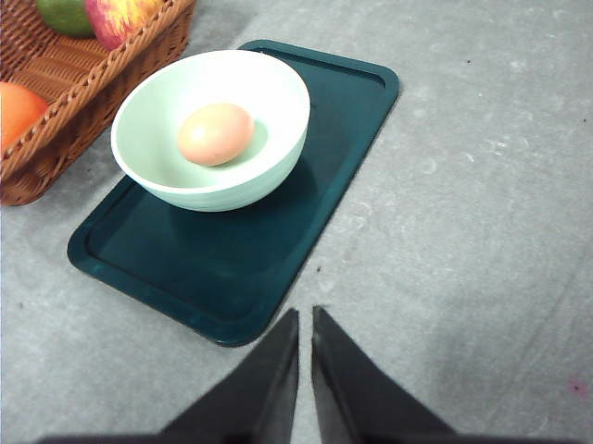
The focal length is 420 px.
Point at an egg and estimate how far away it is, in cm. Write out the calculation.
Location: (215, 134)
Endpoints: (180, 151), (251, 115)
Apparent size = √((251 − 180)² + (151 − 115)²) = 80 px
Real size ≈ 5.8 cm
Depth = focal length × real size / apparent size = 420 × 5.8 / 80 = 30.4 cm
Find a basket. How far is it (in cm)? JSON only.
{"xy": [88, 78], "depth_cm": 30.5}
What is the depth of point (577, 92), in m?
0.34
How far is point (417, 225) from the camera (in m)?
0.29
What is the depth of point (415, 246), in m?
0.28
